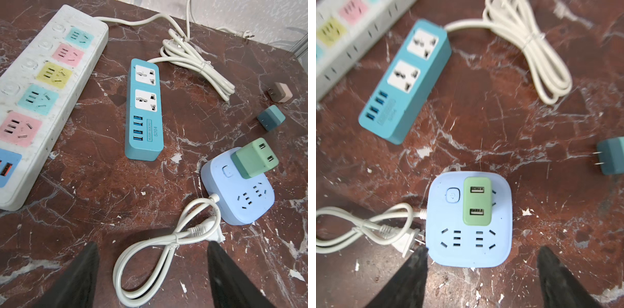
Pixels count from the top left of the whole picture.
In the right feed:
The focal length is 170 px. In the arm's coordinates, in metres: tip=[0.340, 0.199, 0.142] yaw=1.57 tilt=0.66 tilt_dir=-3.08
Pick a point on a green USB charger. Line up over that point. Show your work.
Green USB charger: at (477, 201)
Where the gripper would land: (481, 230)
Gap right in the image: about -0.004 m
Gap up in the image: about 0.023 m
Image right, in the arm's axes = (cos(yaw), sin(yaw)) = (cos(1.57), sin(1.57)) = (0.001, 1.000)
Image up, in the arm's axes = (-sin(yaw), cos(yaw)) = (-1.000, 0.001)
Move = gap right * image right + gap up * image up = -0.004 * (0.001, 1.000) + 0.023 * (-1.000, 0.001) = (-0.023, -0.004) m
Goal = tip + move = (0.340, 0.199) + (-0.023, -0.004) = (0.317, 0.195) m
Length of the move = sqrt((-0.023)^2 + (-0.004)^2) = 0.023 m
Lined up already (within 0.02 m)? 0.023 >= 0.02, so no
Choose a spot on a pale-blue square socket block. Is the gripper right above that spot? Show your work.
Pale-blue square socket block: at (470, 247)
Where the gripper would land: (481, 230)
Gap right in the image: about -0.015 m
Gap up in the image: about -0.026 m
Image right, in the arm's axes = (cos(yaw), sin(yaw)) = (cos(1.57), sin(1.57)) = (0.001, 1.000)
Image up, in the arm's axes = (-sin(yaw), cos(yaw)) = (-1.000, 0.001)
Move = gap right * image right + gap up * image up = -0.015 * (0.001, 1.000) + (-0.026) * (-1.000, 0.001) = (0.026, -0.015) m
Goal = tip + move = (0.340, 0.199) + (0.026, -0.015) = (0.366, 0.184) m
Length of the move = sqrt(0.026^2 + (-0.015)^2) = 0.030 m
Lined up (within 0.02 m)? 0.030 >= 0.02, so no
